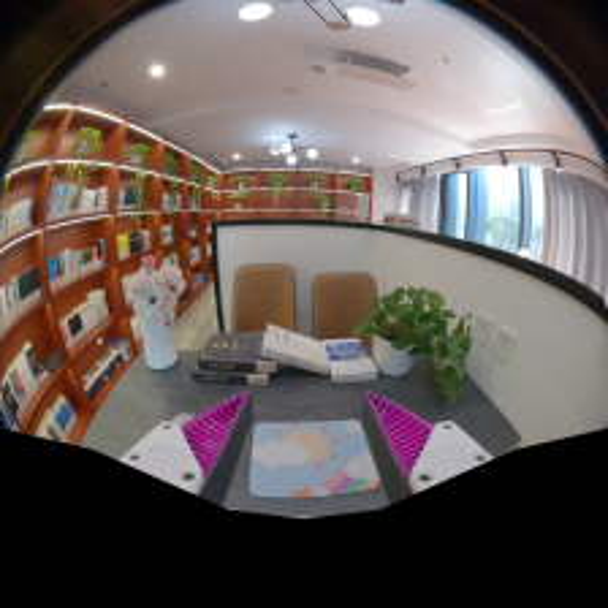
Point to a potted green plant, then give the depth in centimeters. (419, 329), 54.6cm
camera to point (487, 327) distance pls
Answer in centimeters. 57.8cm
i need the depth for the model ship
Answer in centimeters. Model ship not visible
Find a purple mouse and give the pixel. Not in the image
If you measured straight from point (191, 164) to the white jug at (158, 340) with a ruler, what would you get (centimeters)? 338.3cm
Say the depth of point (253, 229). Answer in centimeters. 153.8cm
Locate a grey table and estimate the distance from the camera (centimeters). (164, 408), 50.8cm
